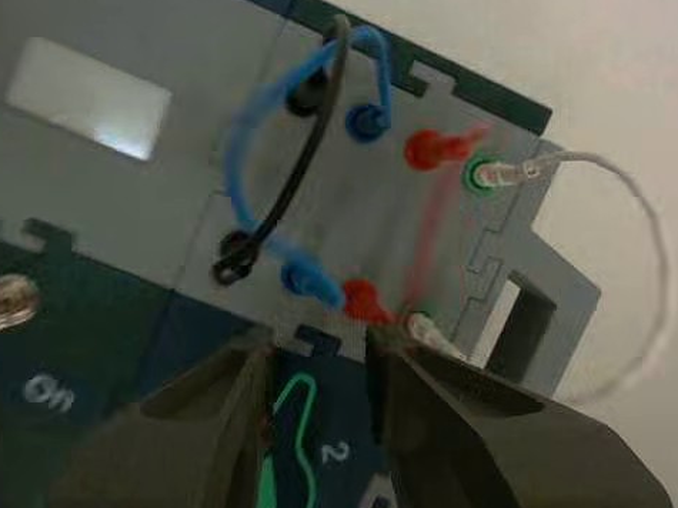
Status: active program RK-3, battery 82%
[request] If I'm looking through this camera, how far away is the spot seen at x=291, y=464? Measure in cm. Reply in plain English.
[reply] 19.8 centimeters or so.
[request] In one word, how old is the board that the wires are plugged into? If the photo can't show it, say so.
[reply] Unknown
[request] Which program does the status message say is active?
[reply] The active program is RK-3.
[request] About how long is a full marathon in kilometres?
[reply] A full marathon is about 42.2 kilometres long.
[request] Report the depth value at the grey panel seen at x=42, y=186. Measure in cm. Reply in plain English.
[reply] 19.0 centimeters.
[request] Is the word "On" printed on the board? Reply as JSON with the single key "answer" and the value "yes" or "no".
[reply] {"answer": "yes"}
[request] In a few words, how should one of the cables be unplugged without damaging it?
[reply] Grip the plug, pull gently
[request] how far is the grey panel seen at x=42, y=186 from the spot seen at x=291, y=464 in real life
Measure in cm. Reply in plain English.
[reply] About 12.2 centimeters.
[request] Give me the range from the camera to the point at x=143, y=131. Measure in cm. Reply in plain English.
[reply] Looks like 19.3 centimeters.
